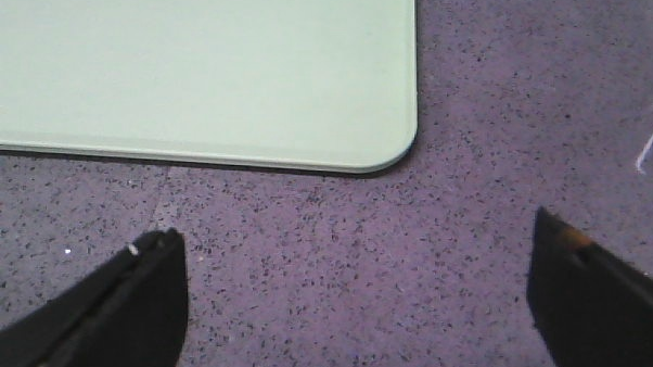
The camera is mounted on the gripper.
Tell me the along-axis distance from the gripper's tips to the tray at (169, 38). A rough figure will do.
I'd say 28cm.

How far do I need to slide sideways to line up with the tray at (169, 38)? A rough figure will do.
About 13cm left.

